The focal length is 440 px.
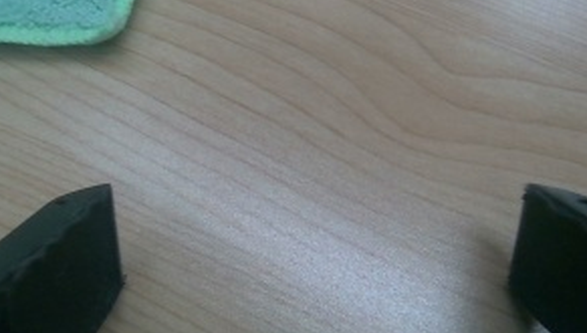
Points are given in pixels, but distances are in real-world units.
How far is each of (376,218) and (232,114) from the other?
47 millimetres

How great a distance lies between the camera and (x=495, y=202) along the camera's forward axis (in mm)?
110

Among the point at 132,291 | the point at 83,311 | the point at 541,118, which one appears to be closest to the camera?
the point at 83,311

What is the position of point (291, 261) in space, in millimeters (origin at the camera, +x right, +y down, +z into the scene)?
(-1, 22, 101)

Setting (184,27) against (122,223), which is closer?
(122,223)

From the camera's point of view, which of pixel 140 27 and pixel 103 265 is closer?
pixel 103 265

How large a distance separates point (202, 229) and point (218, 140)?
2.5cm

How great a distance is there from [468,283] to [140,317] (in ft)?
0.243

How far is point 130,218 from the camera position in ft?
0.343

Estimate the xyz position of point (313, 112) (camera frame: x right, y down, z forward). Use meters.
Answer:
(0.005, -0.015, 0.120)

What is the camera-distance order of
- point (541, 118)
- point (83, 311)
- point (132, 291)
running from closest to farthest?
point (83, 311)
point (132, 291)
point (541, 118)

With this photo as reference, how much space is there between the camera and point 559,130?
0.395ft

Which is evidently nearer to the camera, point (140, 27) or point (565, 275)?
point (565, 275)

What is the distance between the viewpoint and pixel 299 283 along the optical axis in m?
0.099

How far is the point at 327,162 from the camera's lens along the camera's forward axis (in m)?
0.113

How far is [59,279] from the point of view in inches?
2.50

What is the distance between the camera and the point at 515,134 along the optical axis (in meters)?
0.119

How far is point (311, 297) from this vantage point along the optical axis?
0.097 meters

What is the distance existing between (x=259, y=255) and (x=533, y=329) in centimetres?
6.2

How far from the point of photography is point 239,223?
105 millimetres

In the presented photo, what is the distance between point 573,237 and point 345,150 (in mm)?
55

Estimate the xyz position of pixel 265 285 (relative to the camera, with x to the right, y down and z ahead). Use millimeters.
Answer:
(-6, 27, 98)

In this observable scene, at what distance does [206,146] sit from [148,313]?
0.143 feet
